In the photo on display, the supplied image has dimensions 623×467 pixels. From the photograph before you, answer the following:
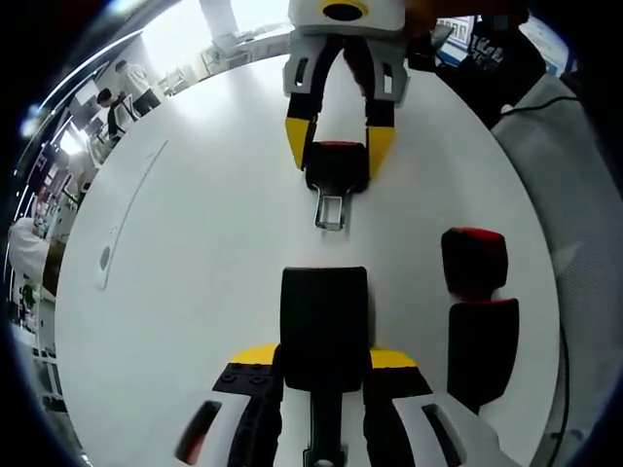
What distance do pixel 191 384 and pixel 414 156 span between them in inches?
11.62

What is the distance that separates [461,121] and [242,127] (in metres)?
0.311

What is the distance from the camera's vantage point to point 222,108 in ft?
0.881

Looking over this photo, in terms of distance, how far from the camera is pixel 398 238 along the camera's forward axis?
0.485ft

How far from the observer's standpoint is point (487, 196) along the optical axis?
0.507 feet

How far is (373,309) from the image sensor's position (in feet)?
0.428

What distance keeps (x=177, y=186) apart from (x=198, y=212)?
0.069 metres

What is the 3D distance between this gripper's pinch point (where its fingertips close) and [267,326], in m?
0.044

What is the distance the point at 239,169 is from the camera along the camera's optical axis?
19.4 centimetres

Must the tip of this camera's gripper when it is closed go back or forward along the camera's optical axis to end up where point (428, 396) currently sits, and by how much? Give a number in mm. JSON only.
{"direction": "back", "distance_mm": 64}

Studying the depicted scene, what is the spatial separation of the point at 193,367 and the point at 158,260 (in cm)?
11.3

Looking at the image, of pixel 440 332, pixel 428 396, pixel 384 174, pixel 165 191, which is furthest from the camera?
pixel 165 191

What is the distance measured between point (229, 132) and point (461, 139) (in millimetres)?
304

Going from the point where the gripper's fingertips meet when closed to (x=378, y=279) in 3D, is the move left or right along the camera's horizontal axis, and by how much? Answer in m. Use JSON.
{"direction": "right", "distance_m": 0.037}

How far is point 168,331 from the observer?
136 mm

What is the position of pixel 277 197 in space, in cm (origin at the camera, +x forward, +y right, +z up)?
(17.3, -3.6, 4.2)

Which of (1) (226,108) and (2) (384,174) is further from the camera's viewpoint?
(1) (226,108)

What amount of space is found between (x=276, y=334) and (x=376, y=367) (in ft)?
0.246

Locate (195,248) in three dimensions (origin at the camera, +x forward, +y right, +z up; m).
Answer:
(0.163, -0.114, -0.002)

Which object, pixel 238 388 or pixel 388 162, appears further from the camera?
pixel 388 162

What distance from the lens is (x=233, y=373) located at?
0.071 meters

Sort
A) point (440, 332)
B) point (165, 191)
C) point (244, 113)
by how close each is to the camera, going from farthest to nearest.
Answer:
point (244, 113)
point (165, 191)
point (440, 332)

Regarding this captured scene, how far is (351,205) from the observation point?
0.162 meters

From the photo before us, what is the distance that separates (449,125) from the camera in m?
0.200

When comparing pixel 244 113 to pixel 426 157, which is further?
pixel 244 113

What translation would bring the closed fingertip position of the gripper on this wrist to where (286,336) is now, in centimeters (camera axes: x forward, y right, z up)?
(-1.7, -2.1, 1.2)

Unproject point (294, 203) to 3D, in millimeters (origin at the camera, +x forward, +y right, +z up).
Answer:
(169, -21, 36)
